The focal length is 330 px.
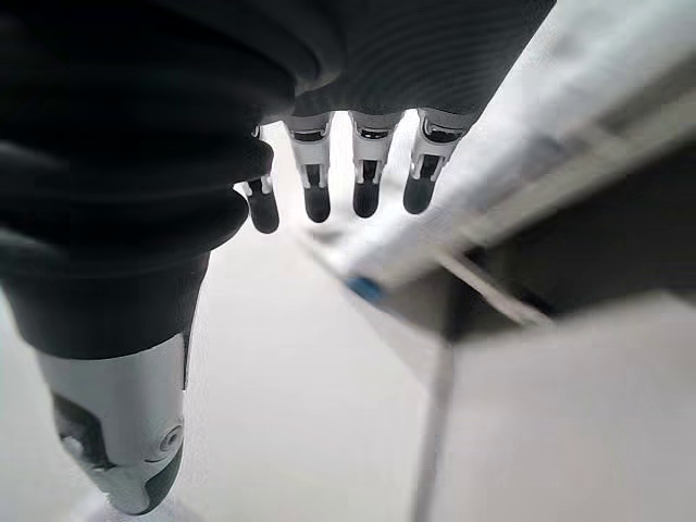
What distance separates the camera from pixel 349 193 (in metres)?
0.99
